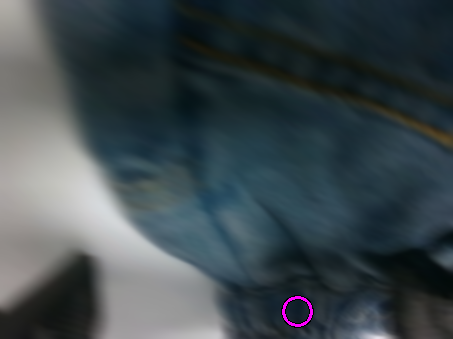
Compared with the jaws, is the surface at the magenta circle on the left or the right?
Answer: Right, that's it.
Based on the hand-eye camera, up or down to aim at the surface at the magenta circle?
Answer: Direction: down.
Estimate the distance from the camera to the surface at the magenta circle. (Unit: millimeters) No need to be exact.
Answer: Roughly 131 mm.
